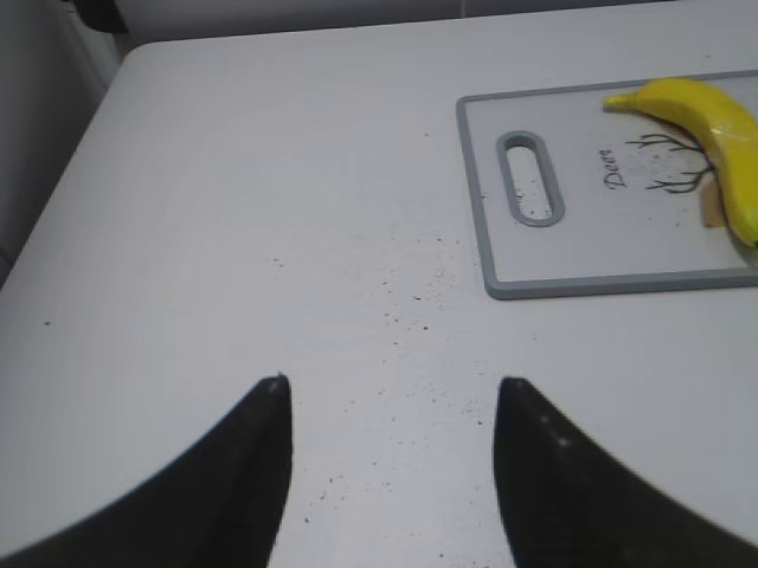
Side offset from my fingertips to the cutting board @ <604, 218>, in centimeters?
It's 15.9 centimeters to the right.
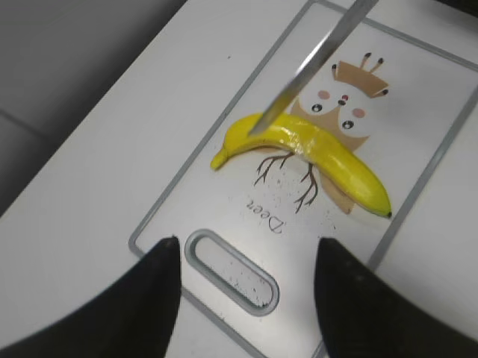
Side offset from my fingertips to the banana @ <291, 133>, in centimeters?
It's 4.6 centimeters to the right.
